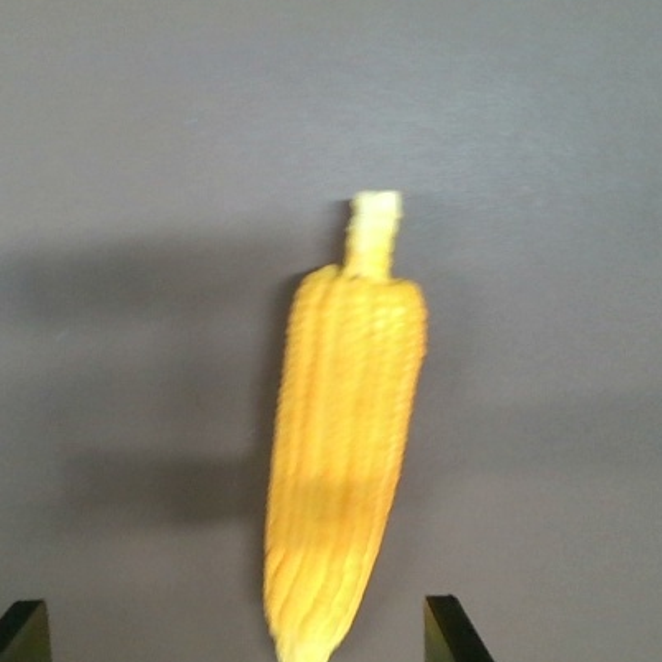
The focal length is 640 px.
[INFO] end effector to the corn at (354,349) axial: 6.8 centimetres.
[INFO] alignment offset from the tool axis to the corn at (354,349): 3.8 centimetres right, 6.0 centimetres up.
